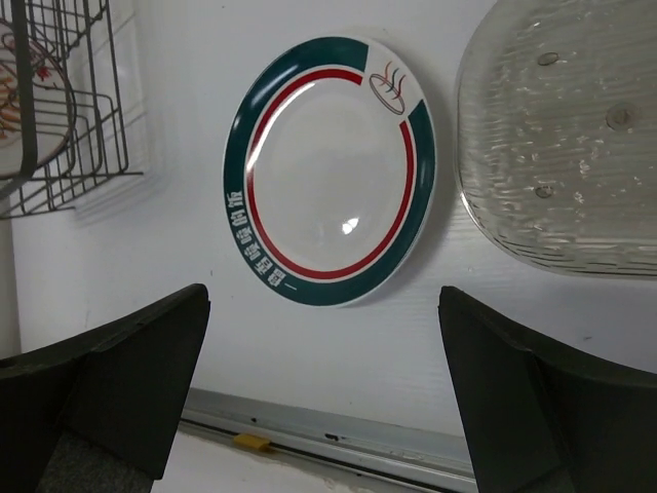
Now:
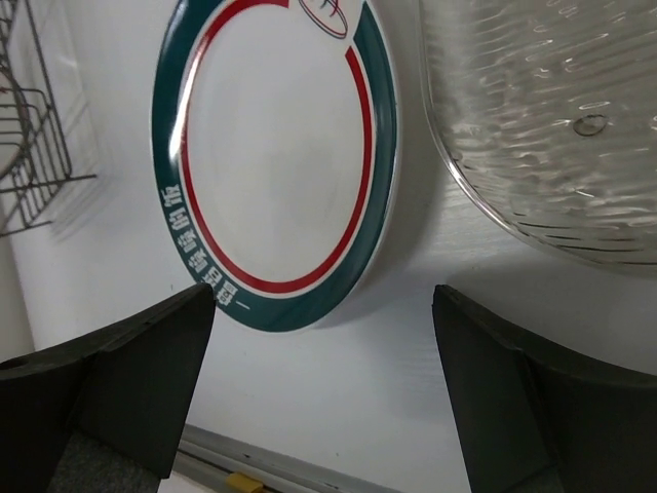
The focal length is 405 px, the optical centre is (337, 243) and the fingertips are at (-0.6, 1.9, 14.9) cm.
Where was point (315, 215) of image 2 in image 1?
[358, 227]
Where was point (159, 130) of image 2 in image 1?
[234, 150]
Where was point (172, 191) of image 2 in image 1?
[236, 196]
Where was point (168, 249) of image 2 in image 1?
[216, 240]
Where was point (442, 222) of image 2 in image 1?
[450, 239]
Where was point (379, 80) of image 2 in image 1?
[424, 147]
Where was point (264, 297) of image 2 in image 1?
[308, 281]
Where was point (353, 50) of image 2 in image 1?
[406, 124]
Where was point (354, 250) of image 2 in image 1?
[388, 254]
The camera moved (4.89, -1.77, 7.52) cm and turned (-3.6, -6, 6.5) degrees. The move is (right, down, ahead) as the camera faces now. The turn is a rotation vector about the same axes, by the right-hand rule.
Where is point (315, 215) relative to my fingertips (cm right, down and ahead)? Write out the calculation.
In image 1: (358, 227)
Lens distortion: small
Without the rotation = (358, 227) rotated by (3.6, 6, -6.5) degrees = (398, 196)
Shift in x = 398 - 315 = 83 px
Pixels from centre = 398 - 337 = 61 px
Depth = (focal length × move right - pixels from centre × move ahead) / shift = (405 × 4.89 - 61 × 7.52) / 83 = (1980.45 - 458.72) / 83 = 1521.73 / 83 = 18.3 cm
Right of the camera = (x - centre x) × depth / focal length = (315 - 337) × 18.3 / 405 = -1.0 cm
Down from the camera = (y - centre y) × depth / focal length = (215 - 243) × 18.3 / 405 = -1.3 cm
From the fingertips = (right, down, depth) - fingertips = (-1.0, -1.3, 18.3) - (-0.6, 1.9, 14.9) = (-0.4, -3.2, 3.4) cm
Between the fingers? no
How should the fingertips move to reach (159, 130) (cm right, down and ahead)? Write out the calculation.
In image 1: (234, 150)
Lens distortion: small
Without the rotation = (234, 150) rotated by (3.6, 6, -6.5) degrees = (266, 135)
Shift in x = 266 - 159 = 107 px
Pixels from centre = 266 - 337 = -71 px
Depth = (focal length × move right - pixels from centre × move ahead) / shift = (405 × 4.89 - (-71) × 7.52) / 107 = (1980.45 - (-533.92)) / 107 = 2514.37 / 107 = 23.5 cm
Right of the camera = (x - centre x) × depth / focal length = (159 - 337) × 23.5 / 405 = -10.3 cm
Down from the camera = (y - centre y) × depth / focal length = (130 - 243) × 23.5 / 405 = -6.6 cm
From the fingertips = (right, down, depth) - fingertips = (-10.3, -6.6, 23.5) - (-0.6, 1.9, 14.9) = (-9.7, -8.5, 8.6) cm
Between the fingers? no
